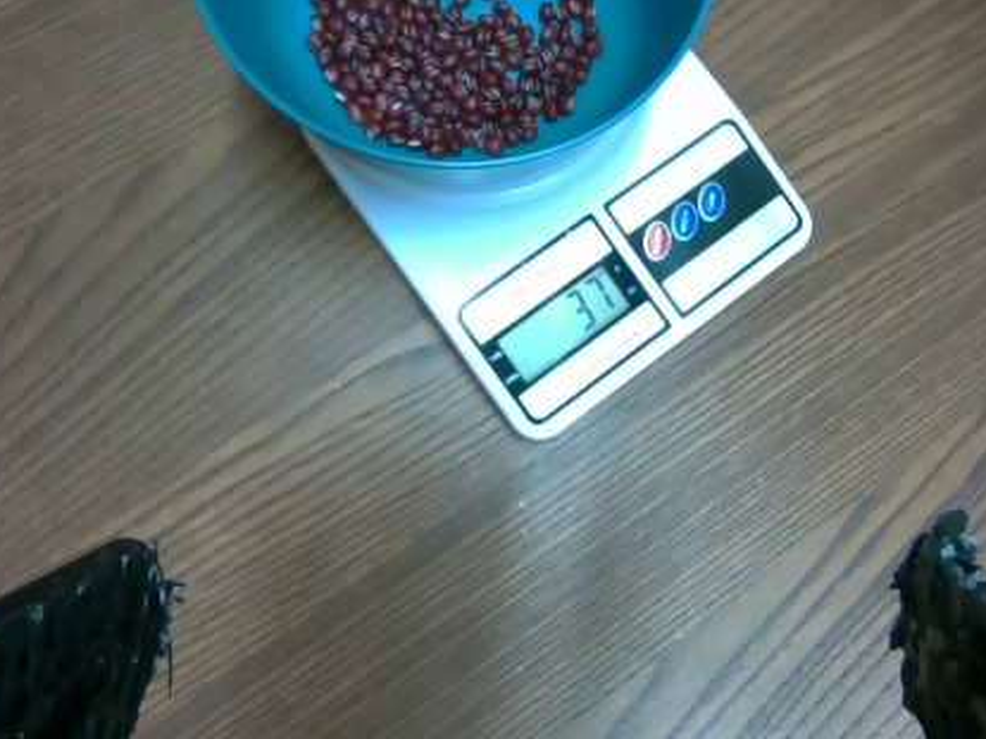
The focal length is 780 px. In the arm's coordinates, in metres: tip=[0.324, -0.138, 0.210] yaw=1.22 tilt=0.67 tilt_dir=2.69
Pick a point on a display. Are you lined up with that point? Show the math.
Display: at (577, 313)
Going straight down, the gripper lands at: (497, 508)
Error right in the image: about 0.029 m
Error up in the image: about 0.075 m
Image right, in the arm's axes = (cos(yaw), sin(yaw)) = (cos(1.22), sin(1.22)) = (0.344, 0.939)
Image up, in the arm's axes = (-sin(yaw), cos(yaw)) = (-0.939, 0.344)
Move = error right * image right + error up * image up = 0.029 * (0.344, 0.939) + 0.075 * (-0.939, 0.344) = (-0.060, 0.053) m
Target = tip + move = (0.324, -0.138) + (-0.060, 0.053) = (0.264, -0.085) m
Length of the move = sqrt((-0.060)^2 + 0.053^2) = 0.080 m
Lined up (within 0.02 m)? 0.080 >= 0.02, so no
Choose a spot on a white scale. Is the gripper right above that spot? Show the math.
White scale: at (572, 253)
Going straight down, the gripper lands at: (497, 508)
Error right in the image: about 0.027 m
Error up in the image: about 0.099 m
Image right, in the arm's axes = (cos(yaw), sin(yaw)) = (cos(1.22), sin(1.22)) = (0.344, 0.939)
Image up, in the arm's axes = (-sin(yaw), cos(yaw)) = (-0.939, 0.344)
Move = error right * image right + error up * image up = 0.027 * (0.344, 0.939) + 0.099 * (-0.939, 0.344) = (-0.084, 0.059) m
Target = tip + move = (0.324, -0.138) + (-0.084, 0.059) = (0.240, -0.079) m
Length of the move = sqrt((-0.084)^2 + 0.059^2) = 0.103 m
Lined up (within 0.02 m)? 0.103 >= 0.02, so no
